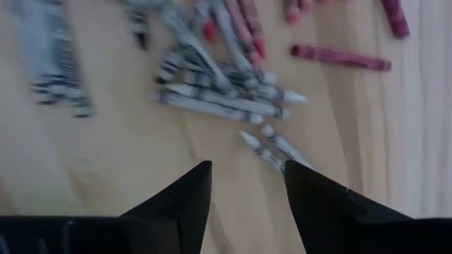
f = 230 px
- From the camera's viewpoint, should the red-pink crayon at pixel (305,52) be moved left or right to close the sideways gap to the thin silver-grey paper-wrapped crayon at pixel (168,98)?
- Left
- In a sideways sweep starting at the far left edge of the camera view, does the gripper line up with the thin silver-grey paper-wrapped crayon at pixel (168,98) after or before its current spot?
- Before
